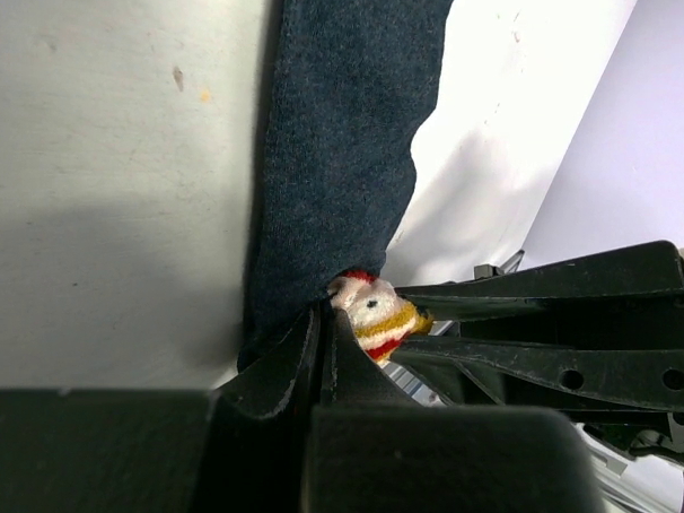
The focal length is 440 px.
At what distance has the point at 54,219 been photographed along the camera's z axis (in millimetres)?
75

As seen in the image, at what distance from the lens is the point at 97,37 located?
0.069 m

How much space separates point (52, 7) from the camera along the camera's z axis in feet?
0.205

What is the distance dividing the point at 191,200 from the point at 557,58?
33.3cm

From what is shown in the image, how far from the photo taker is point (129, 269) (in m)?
0.093

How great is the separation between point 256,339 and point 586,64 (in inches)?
18.73

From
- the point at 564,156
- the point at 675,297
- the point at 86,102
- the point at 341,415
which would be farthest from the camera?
the point at 564,156

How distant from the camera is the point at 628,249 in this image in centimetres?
17.8

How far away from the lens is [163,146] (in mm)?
87

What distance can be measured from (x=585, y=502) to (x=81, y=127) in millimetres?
83

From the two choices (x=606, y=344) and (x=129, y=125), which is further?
(x=606, y=344)

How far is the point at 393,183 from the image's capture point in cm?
16.6

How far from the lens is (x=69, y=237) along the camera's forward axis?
0.258ft

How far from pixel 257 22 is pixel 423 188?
0.139 m

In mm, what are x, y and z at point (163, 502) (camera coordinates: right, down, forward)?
(-12, 16, 29)

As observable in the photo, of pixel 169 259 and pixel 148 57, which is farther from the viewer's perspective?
pixel 169 259

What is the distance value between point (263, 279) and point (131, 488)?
0.339 ft

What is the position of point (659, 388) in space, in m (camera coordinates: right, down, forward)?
(0.115, 0.048, 0.157)

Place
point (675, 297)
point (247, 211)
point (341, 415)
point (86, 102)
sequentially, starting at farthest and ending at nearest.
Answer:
point (675, 297) → point (247, 211) → point (86, 102) → point (341, 415)

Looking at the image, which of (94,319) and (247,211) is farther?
(247,211)

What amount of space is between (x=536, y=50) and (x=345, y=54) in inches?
8.50

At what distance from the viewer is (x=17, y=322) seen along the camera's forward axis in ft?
0.255

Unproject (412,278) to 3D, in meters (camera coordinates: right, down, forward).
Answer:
(0.043, 0.014, 0.270)
